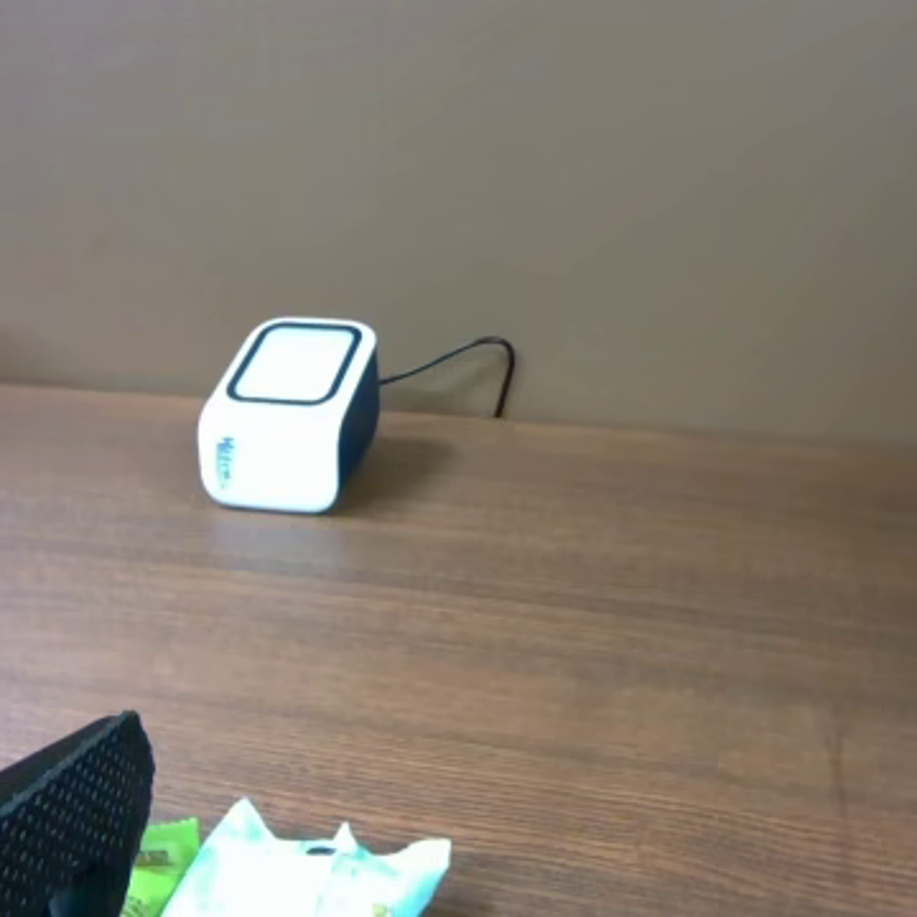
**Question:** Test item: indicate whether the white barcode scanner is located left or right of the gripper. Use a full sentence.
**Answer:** To center on the white barcode scanner, the arm must translate left.

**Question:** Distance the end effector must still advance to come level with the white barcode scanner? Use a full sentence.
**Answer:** Measured along the approach axis, the fingertips are short of the white barcode scanner by 386 millimeters.

